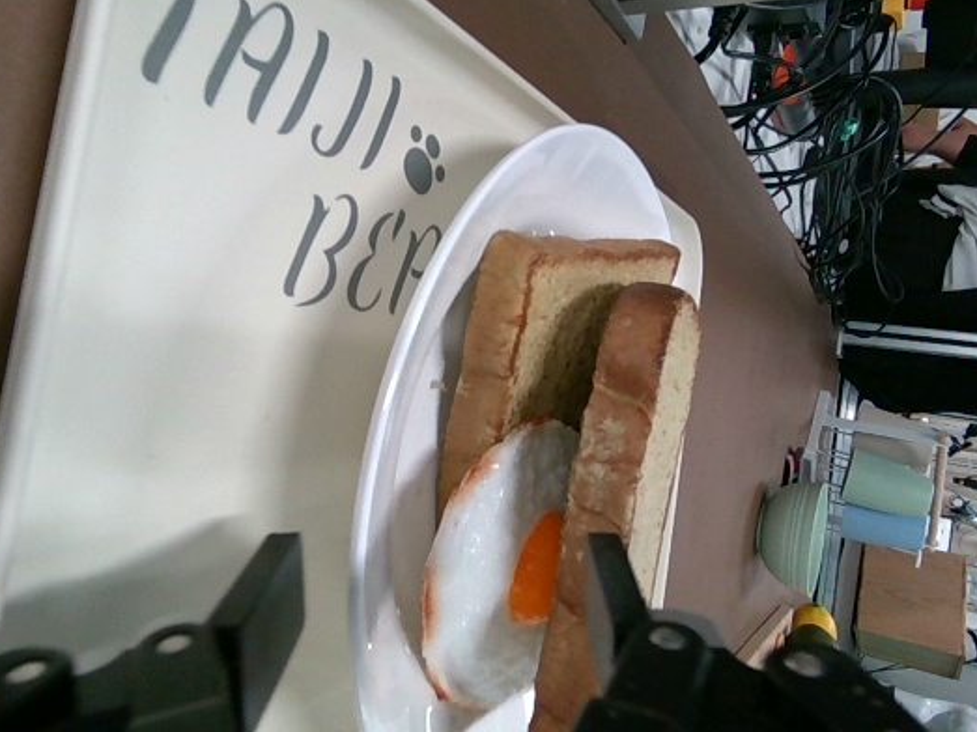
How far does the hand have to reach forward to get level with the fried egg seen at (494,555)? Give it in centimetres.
Around 4.2 centimetres.
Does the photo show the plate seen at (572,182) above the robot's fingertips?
Yes.
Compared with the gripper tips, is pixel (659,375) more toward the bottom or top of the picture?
Top.
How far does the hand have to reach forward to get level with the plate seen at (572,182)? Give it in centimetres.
Around 8.3 centimetres.
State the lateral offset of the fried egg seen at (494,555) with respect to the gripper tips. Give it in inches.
Right: 0.5 inches.
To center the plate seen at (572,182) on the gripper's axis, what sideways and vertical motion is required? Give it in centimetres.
Right: 3.7 centimetres, then up: 9.2 centimetres.
